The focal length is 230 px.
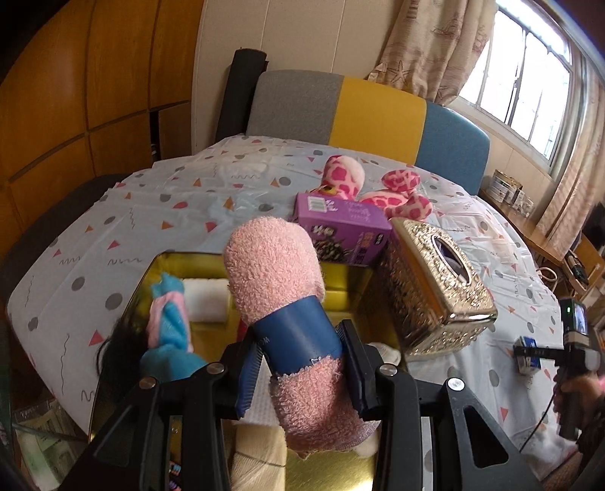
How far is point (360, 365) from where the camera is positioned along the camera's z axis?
8.2 centimetres

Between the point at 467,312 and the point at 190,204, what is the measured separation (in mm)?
485

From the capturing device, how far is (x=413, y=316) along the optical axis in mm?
222

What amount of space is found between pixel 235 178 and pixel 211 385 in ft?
1.74

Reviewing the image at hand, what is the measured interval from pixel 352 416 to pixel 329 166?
353mm

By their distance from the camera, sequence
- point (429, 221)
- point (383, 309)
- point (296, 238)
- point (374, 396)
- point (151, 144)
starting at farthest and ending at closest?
point (151, 144) → point (429, 221) → point (383, 309) → point (296, 238) → point (374, 396)

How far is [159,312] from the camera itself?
0.18 metres

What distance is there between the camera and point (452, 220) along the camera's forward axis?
55.2cm

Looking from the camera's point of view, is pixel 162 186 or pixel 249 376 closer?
pixel 249 376

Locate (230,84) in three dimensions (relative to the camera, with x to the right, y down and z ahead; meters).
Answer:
(-0.346, -0.888, 0.859)

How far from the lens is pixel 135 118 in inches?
27.40

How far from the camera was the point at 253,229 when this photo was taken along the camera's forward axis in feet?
0.36

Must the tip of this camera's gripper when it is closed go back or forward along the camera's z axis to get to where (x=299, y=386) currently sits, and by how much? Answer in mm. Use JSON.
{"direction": "back", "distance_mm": 46}

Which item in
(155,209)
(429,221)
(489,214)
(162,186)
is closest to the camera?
(155,209)

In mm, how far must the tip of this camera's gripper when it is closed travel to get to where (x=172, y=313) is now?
116

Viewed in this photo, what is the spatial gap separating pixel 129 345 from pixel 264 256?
0.476 feet

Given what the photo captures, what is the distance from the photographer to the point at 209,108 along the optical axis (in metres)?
1.09

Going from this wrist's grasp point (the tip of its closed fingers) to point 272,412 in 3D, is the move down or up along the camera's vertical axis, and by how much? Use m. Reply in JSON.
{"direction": "down", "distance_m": 0.083}

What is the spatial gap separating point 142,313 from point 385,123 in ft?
3.31

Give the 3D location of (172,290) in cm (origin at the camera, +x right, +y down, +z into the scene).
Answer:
(-13.3, 2.7, 21.5)

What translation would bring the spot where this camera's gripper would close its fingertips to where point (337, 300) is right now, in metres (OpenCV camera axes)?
(0.050, 0.014, 0.174)

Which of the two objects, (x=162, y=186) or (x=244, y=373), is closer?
(x=244, y=373)

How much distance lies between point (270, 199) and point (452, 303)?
39.2 centimetres

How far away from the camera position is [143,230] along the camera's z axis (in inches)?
14.05

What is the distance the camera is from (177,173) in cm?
52.7

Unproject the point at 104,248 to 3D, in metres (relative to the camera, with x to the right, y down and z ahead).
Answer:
(-0.358, -0.029, 0.312)

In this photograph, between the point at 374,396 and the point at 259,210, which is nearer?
the point at 374,396
